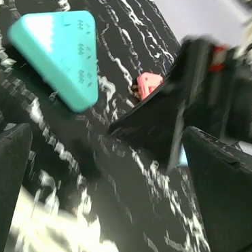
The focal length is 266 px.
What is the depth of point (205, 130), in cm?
21.4
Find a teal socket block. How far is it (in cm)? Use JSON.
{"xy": [58, 54], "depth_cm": 32.1}
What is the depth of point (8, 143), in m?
0.116
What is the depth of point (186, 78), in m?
0.192
